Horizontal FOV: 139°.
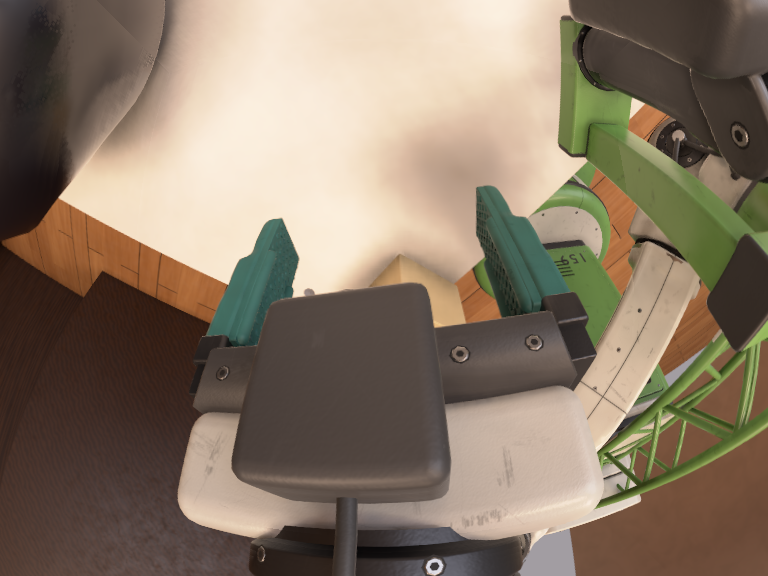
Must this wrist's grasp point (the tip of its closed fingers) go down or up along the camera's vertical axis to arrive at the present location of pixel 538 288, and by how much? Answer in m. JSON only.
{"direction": "down", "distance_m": 0.032}

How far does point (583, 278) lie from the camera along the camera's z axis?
57.3cm

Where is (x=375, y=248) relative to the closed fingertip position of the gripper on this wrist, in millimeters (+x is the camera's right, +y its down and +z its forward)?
(-8, -11, 187)

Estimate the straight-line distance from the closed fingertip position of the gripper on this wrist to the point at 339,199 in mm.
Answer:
159

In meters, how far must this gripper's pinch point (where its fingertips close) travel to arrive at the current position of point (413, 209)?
0.162

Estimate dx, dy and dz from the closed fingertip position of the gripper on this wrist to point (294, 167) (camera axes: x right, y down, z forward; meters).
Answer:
(-0.081, -0.080, 0.117)

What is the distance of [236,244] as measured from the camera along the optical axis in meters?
0.333

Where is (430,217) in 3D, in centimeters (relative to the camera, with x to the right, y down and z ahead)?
(4.7, -7.1, 31.4)

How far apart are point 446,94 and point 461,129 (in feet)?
0.114

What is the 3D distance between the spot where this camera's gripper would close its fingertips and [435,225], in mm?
178

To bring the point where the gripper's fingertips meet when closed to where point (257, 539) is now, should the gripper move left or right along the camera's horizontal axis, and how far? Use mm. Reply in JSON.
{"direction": "left", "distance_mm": 26}

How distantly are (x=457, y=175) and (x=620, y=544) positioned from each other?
502.2 centimetres

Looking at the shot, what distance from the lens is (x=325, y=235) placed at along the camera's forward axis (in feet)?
1.078

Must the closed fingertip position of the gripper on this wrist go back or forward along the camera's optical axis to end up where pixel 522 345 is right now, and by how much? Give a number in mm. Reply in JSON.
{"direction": "back", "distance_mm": 88}

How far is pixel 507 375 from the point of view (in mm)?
63

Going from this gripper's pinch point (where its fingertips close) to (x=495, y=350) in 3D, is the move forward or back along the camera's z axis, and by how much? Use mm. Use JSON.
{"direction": "back", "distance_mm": 87}

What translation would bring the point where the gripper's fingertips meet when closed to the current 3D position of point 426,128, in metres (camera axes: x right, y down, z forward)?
(0.038, -0.105, 0.094)

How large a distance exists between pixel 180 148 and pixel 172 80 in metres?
0.070

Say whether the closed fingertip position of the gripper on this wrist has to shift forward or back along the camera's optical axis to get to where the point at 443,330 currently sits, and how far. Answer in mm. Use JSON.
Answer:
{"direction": "back", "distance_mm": 81}

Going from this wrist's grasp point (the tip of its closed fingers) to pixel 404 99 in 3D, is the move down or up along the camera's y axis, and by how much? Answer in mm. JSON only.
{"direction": "up", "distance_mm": 123}
